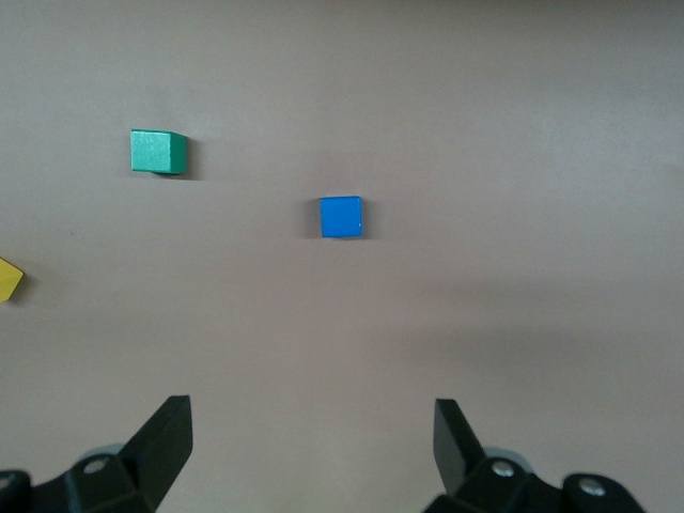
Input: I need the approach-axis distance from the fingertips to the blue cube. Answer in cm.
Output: 36 cm.
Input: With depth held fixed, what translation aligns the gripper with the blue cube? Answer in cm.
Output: 1 cm to the right, 7 cm up.
